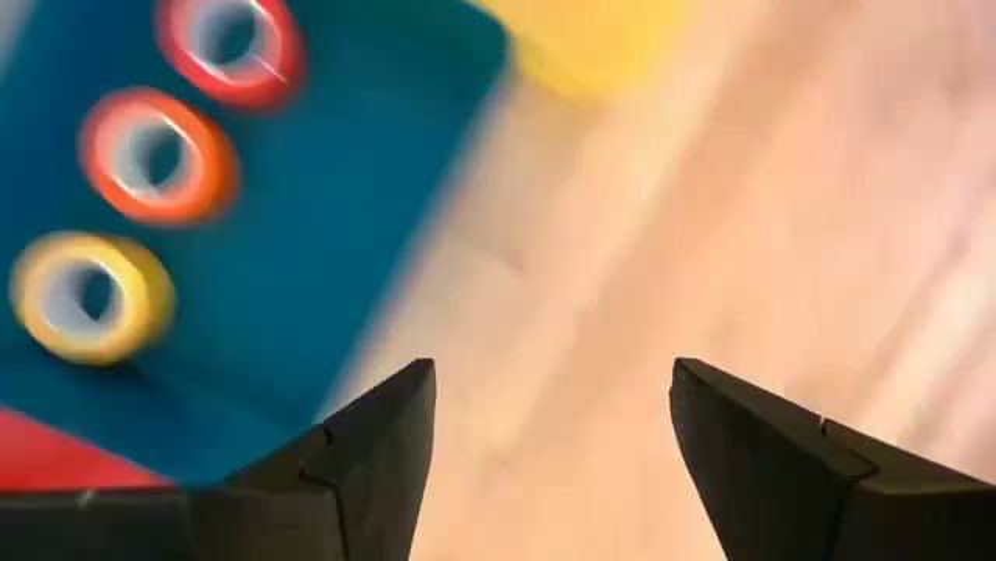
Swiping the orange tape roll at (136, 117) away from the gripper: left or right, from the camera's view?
left
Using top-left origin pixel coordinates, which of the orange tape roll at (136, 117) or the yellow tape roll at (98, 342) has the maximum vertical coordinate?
the yellow tape roll
